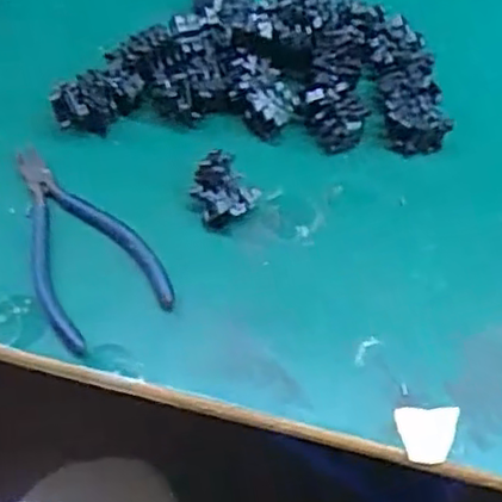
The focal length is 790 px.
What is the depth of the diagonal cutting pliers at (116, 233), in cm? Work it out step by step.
Opposite edges: (19, 153), (172, 310)
Physical size across the view ≈ 11.2 cm
Size in the image = √((172 − 19)² + (310 − 153)²) = 219 px
Distance = focal length × physical size / size in the image = 790 × 11.2 / 219 = 40.4 cm
